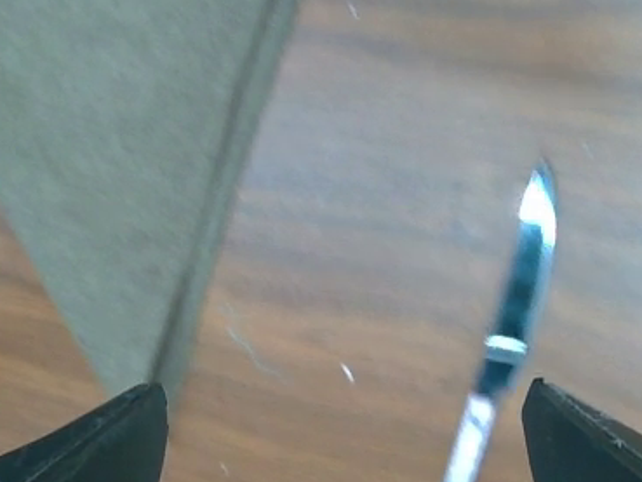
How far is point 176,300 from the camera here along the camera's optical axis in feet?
1.228

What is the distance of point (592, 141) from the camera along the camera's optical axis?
28.3cm

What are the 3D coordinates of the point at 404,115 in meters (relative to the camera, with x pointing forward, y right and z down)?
(0.304, 0.037, -0.054)

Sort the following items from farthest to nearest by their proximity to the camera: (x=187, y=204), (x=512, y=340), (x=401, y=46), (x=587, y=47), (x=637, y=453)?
(x=187, y=204)
(x=512, y=340)
(x=401, y=46)
(x=587, y=47)
(x=637, y=453)

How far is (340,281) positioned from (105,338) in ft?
0.500

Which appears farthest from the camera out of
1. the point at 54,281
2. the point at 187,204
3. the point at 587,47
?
the point at 54,281

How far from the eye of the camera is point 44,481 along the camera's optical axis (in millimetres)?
91

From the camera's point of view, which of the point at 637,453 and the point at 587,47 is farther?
the point at 587,47

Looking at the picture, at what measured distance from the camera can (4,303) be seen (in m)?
0.415

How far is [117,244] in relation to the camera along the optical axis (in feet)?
1.224

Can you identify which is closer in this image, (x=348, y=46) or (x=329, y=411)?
(x=348, y=46)

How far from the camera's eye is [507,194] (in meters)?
0.301

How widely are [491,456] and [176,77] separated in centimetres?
24.6

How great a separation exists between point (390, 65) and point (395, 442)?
0.195m

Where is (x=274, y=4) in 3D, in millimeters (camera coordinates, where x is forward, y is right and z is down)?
(306, -20, -101)

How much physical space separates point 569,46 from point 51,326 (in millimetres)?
319

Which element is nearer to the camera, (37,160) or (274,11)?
(274,11)

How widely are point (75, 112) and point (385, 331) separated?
18.9cm

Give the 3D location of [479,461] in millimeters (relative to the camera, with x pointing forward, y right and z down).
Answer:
(350, 84, 117)

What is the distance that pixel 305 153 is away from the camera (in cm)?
32.4

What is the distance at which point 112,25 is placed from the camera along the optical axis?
1.088 ft

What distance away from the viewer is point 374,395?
1.169ft

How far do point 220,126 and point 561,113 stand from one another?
6.05 inches
